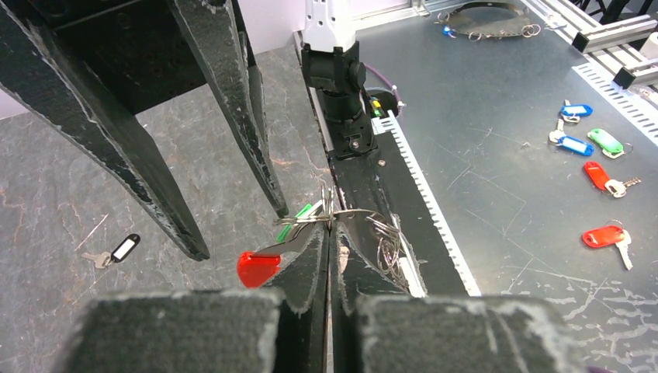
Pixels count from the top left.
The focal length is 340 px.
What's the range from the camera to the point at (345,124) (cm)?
56.3cm
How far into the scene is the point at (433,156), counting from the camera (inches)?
20.6in
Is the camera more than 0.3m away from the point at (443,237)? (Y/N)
Y
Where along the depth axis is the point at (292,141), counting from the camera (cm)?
58.1cm
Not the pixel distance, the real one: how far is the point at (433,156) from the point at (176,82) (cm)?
43.3cm
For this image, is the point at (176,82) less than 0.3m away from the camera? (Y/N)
Y
